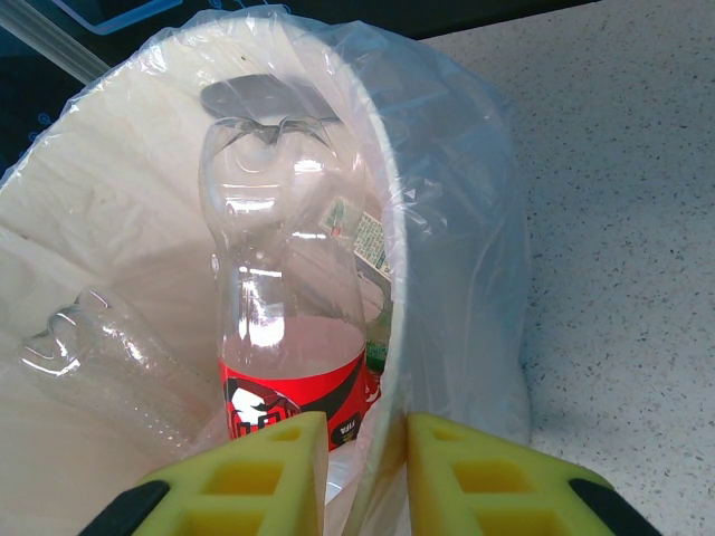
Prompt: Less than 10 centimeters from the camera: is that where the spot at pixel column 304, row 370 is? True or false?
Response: False

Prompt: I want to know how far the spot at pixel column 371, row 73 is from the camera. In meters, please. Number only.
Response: 0.129

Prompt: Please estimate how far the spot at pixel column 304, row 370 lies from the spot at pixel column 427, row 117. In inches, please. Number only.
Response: 4.6

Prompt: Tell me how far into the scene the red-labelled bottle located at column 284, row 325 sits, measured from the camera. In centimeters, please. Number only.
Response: 19.8

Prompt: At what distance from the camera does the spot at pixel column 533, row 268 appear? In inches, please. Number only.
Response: 14.9

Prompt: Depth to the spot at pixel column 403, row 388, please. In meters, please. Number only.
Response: 0.090

